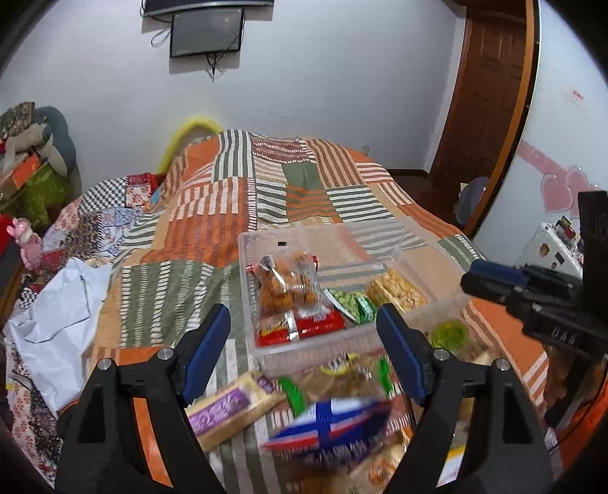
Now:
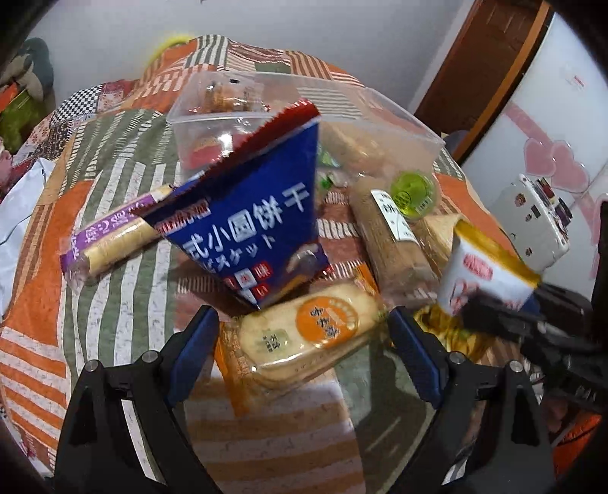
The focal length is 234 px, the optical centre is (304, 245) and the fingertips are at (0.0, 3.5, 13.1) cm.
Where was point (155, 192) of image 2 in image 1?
[241, 383]
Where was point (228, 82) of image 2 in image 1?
[277, 248]
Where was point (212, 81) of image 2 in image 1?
[265, 256]
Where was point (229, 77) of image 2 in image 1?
[276, 239]
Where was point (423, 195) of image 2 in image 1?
[458, 340]
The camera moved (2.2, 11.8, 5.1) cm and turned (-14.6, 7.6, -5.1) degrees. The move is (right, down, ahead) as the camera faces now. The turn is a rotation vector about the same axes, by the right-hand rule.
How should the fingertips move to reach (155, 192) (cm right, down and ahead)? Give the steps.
Same point in image 1: (241, 383)
Lens distortion: too large to triangulate
Depth ≈ 15.3 cm
Right of the camera ≈ -11.7 cm
Down from the camera ≈ -4.1 cm
Offset = (right, down, depth) - fingertips = (-11.7, -4.1, 15.3) - (0.0, 3.5, 13.1) = (-11.7, -7.6, 2.2) cm
Is that point where the fingertips would close? no
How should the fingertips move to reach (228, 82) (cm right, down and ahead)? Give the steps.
Same point in image 1: (277, 248)
Lens distortion: too large to triangulate
Depth ≈ 21.4 cm
Right of the camera ≈ -8.9 cm
Down from the camera ≈ -19.1 cm
Offset = (right, down, depth) - fingertips = (-8.9, -19.1, 21.4) - (0.0, 3.5, 13.1) = (-8.9, -22.6, 8.3) cm
Is that point where the fingertips would close? no
